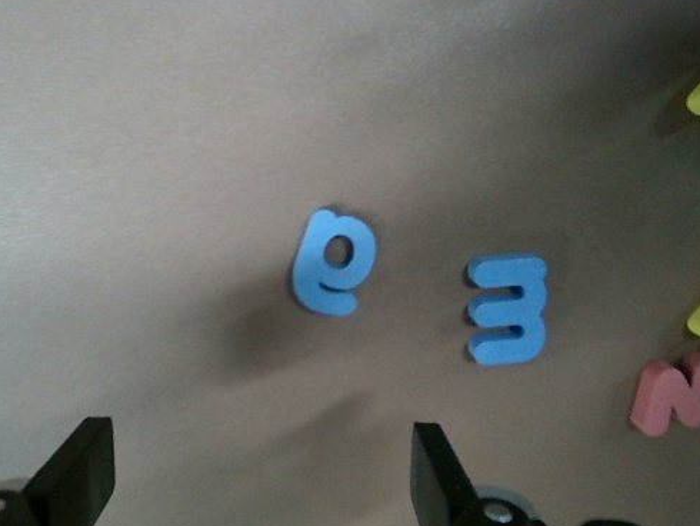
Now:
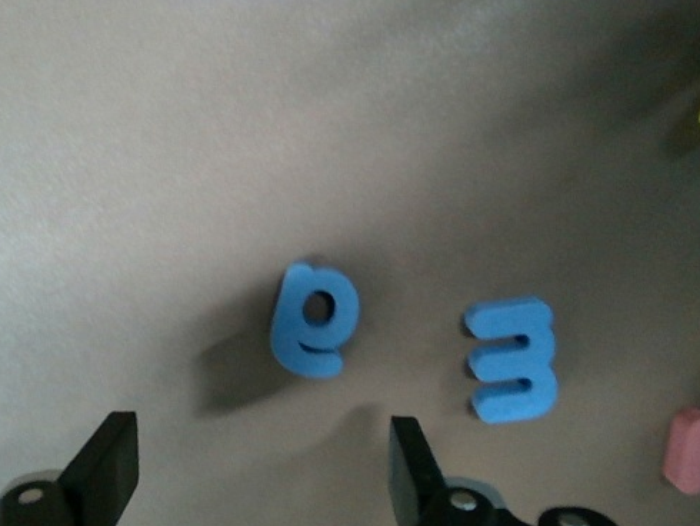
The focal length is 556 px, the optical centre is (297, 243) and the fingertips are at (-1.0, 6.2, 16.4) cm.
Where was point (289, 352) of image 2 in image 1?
[310, 290]
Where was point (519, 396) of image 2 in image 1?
[511, 342]
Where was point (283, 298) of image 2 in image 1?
[307, 240]
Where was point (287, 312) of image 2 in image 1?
[310, 254]
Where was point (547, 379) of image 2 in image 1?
[537, 327]
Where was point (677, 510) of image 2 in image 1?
[640, 451]
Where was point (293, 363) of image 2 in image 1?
[313, 301]
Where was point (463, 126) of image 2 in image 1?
[479, 94]
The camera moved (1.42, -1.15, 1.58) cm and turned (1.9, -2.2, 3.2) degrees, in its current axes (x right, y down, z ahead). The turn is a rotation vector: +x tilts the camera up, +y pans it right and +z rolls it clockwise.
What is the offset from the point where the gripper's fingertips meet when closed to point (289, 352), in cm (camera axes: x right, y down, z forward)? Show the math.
Match in image 1: (310, 290)
Lens distortion: small
With the camera's turn undone = (310, 290) rotated by (-1.9, 2.2, -3.2) degrees = (335, 307)
Shift in x = 335 - 289 = 46 px
Pixels from centre = 335 - 297 = 38 px
Depth = (focal length · move right - pixels from centre · move ahead) / shift = (556 · 1.42 - 38 · 1.58) / 46 = (789.52 - 60.04) / 46 = 729.48 / 46 = 15.9 cm
Right of the camera = (x - centre x) · depth / focal length = (289 - 297) · 15.9 / 556 = -0.2 cm
Down from the camera = (y - centre y) · depth / focal length = (352 - 243) · 15.9 / 556 = 3.1 cm
Offset = (right, down, depth) - fingertips = (-0.2, 3.1, 15.9) - (-1.0, 6.2, 16.4) = (0.8, -3.1, -0.5) cm
Between the fingers? no
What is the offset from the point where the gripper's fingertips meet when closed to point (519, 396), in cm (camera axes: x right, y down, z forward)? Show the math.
Match in image 1: (511, 342)
Lens distortion: small
With the camera's turn undone = (511, 342) rotated by (-1.9, 2.2, -3.2) degrees = (543, 350)
Shift in y = 350 - 396 = -46 px
Pixels from centre = 350 - 243 = 107 px
Depth = (focal length · move down - pixels from centre · move ahead) / shift = (556 · (-1.15) - 107 · 1.58) / (-46) = (-639.4 - 169.06) / (-46) = -808.46 / (-46) = 17.6 cm
Right of the camera = (x - centre x) · depth / focal length = (519 - 297) · 17.6 / 556 = 7.0 cm
Down from the camera = (y - centre y) · depth / focal length = (396 - 243) · 17.6 / 556 = 4.8 cm
Offset = (right, down, depth) - fingertips = (7.0, 4.8, 17.6) - (-1.0, 6.2, 16.4) = (8.0, -1.4, 1.2) cm
Between the fingers? no
